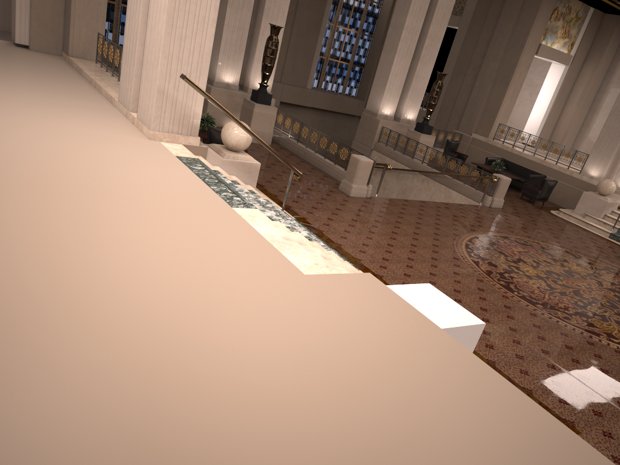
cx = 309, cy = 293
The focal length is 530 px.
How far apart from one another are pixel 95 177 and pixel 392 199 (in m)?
7.86

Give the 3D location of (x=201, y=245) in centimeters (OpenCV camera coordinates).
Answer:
(-96, -43, 470)

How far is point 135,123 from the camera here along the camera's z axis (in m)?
7.94

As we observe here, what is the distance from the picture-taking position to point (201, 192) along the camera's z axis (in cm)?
600

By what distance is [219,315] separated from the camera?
3723mm

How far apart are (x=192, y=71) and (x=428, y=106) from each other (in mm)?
11085

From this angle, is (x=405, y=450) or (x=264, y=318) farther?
(x=264, y=318)

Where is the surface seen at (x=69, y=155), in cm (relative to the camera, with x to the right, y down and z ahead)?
(-268, -154, 596)

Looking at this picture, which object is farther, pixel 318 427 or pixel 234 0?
pixel 234 0

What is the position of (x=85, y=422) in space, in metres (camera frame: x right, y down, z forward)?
(-1.07, 0.61, 2.53)

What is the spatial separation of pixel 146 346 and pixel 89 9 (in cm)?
1084

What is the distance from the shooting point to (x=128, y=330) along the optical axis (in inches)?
129

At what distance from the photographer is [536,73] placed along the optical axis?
78.5 ft

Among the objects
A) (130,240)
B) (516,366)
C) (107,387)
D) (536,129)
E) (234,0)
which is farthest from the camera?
(536,129)

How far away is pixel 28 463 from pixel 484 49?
21.3 m

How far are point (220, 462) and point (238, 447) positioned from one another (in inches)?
5.8

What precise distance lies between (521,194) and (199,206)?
1427 cm

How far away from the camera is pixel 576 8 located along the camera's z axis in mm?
19803

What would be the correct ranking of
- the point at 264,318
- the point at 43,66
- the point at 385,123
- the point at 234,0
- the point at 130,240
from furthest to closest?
the point at 385,123
the point at 234,0
the point at 43,66
the point at 130,240
the point at 264,318

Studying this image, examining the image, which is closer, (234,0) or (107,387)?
(107,387)

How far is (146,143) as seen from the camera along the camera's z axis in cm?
728

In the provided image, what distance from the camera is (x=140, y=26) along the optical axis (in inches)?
302

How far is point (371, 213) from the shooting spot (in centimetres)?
1068
